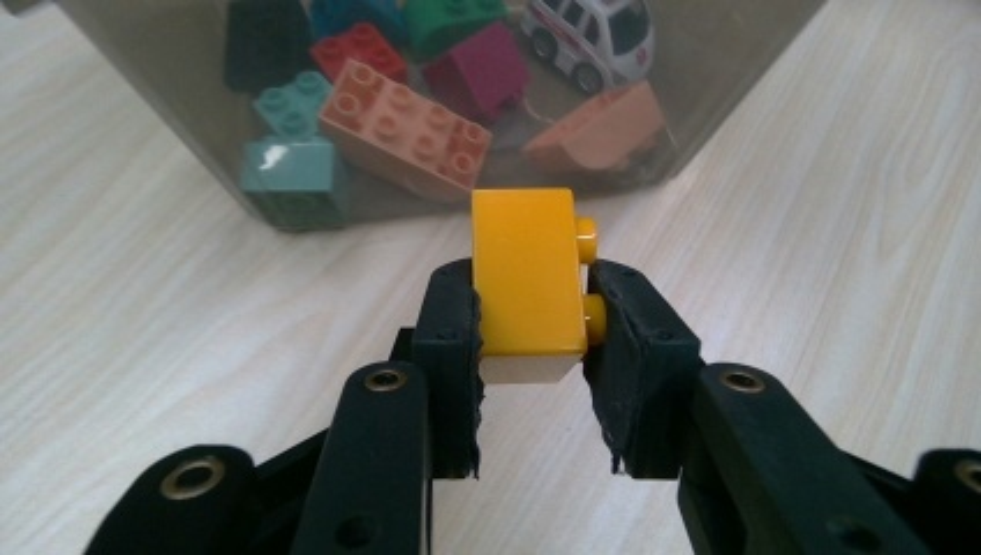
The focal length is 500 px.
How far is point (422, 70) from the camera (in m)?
0.139
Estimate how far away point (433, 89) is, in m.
0.146
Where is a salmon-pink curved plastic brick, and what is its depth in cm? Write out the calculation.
Pixel: (607, 130)
Endpoints: (551, 171), (655, 99)
Apparent span = sqrt((655 - 551)^2 + (171 - 99)^2) = 126 px
Physical span ≈ 4.6 cm
Depth = focal length * physical span / apparent span = 500 * 4.6 / 126 = 18.3 cm
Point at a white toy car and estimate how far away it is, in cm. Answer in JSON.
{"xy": [591, 35], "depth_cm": 13.7}
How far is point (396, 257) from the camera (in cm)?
20.6
